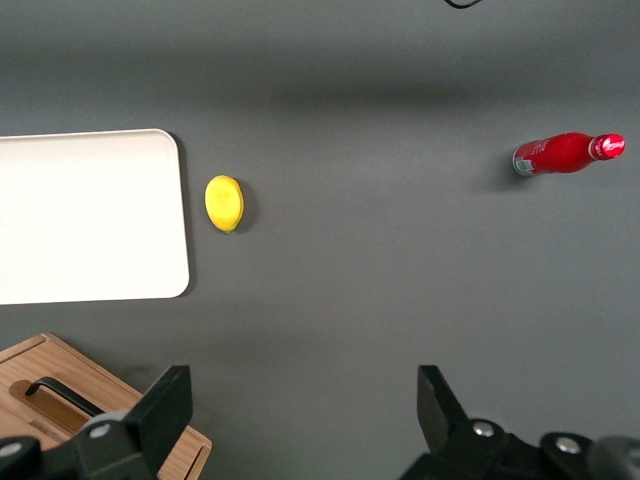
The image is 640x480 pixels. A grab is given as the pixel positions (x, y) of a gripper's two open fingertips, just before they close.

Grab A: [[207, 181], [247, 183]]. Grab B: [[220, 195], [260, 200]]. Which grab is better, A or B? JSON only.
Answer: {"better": "A", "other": "finger_hits_object"}

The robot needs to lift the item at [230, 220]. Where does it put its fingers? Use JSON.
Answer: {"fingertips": [[201, 200], [254, 207]]}

